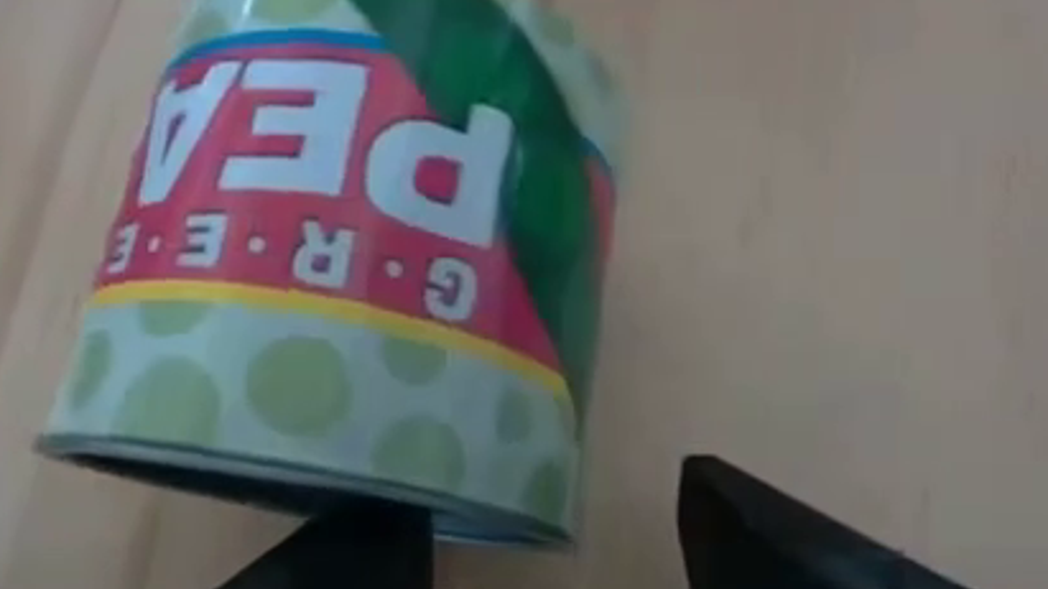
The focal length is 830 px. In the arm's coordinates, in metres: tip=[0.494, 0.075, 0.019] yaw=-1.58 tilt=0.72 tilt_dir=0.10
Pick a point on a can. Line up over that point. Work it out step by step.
Can: pixel (342, 322)
Spot straight below the gripper: (573, 501)
Gap right in the image: about -0.020 m
Gap up in the image: about 0.008 m
Image right, in the arm's axes = (cos(yaw), sin(yaw)) = (cos(-1.58), sin(-1.58)) = (-0.009, -1.000)
Image up, in the arm's axes = (-sin(yaw), cos(yaw)) = (1.000, -0.009)
Move = gap right * image right + gap up * image up = -0.020 * (-0.009, -1.000) + 0.008 * (1.000, -0.009) = (0.008, 0.020) m
New position = tip + move = (0.494, 0.075) + (0.008, 0.020) = (0.502, 0.095) m
Distance to move = sqrt(0.008^2 + 0.020^2) = 0.022 m
Lined up to begin with (within 0.02 m)? 0.022 >= 0.02, so no
